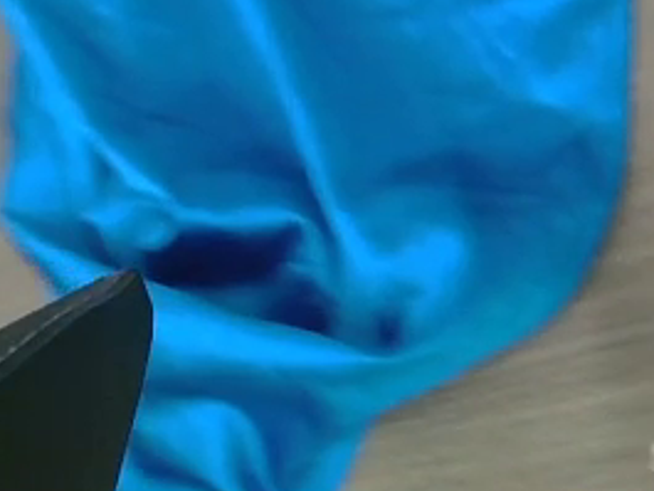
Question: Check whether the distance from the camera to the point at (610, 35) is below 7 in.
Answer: No

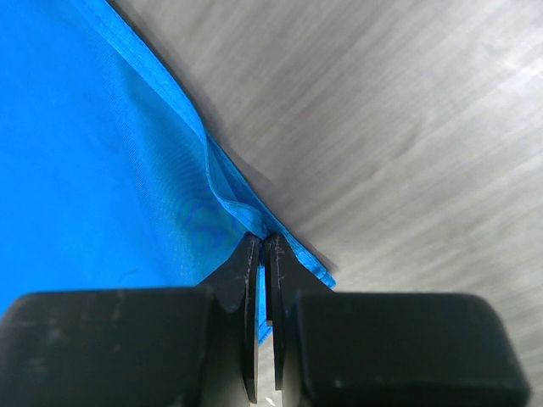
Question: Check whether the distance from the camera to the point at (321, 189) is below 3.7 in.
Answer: No

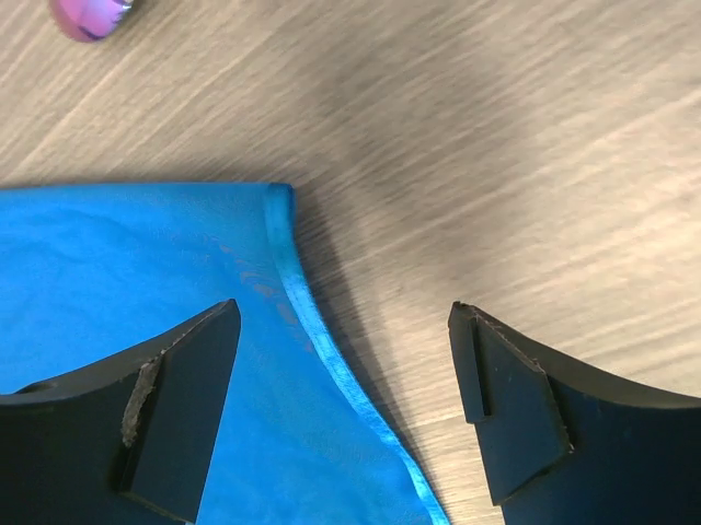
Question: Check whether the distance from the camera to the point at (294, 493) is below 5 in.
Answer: No

